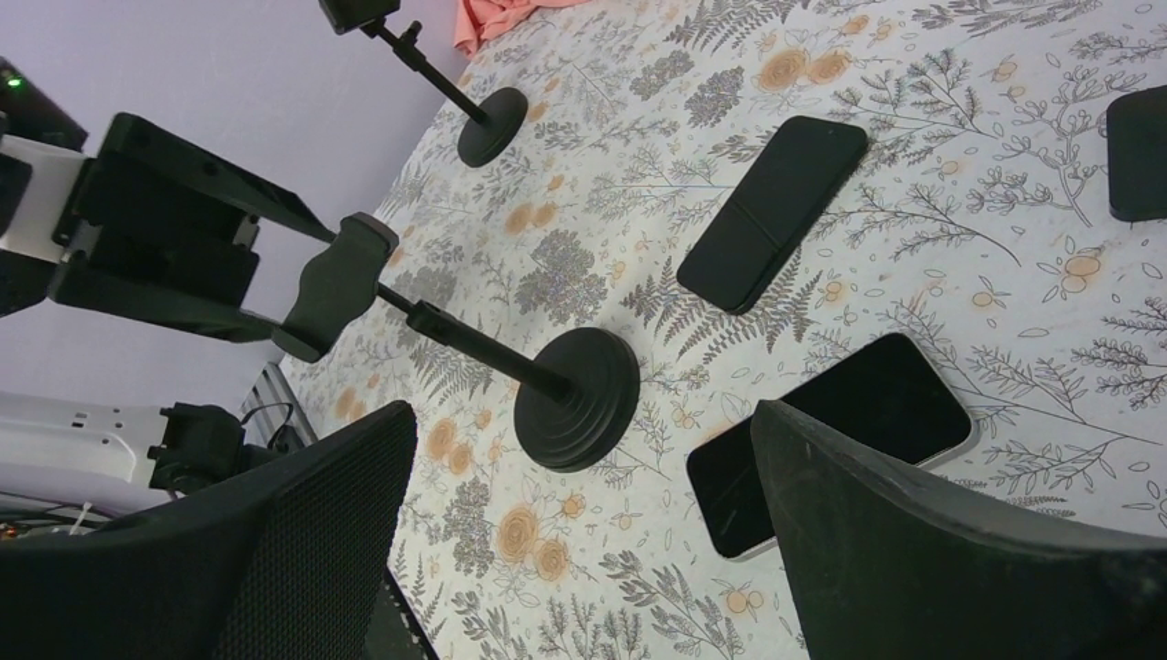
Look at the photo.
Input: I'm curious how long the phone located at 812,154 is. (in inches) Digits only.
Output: 5.7
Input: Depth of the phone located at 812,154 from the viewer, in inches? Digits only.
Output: 15.7
